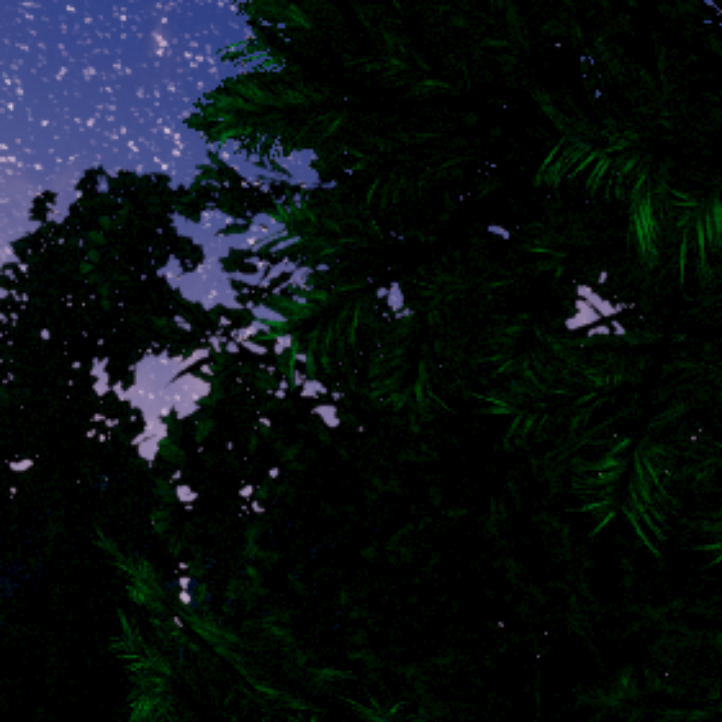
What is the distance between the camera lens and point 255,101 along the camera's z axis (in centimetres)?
275

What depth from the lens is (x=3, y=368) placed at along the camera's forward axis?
1662 inches

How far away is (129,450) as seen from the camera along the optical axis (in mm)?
40860

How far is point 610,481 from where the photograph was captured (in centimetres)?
240

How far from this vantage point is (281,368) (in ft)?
25.9

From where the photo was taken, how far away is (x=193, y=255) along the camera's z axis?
50791 mm

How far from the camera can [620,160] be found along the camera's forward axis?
6.14 feet

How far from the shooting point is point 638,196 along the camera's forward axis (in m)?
1.88
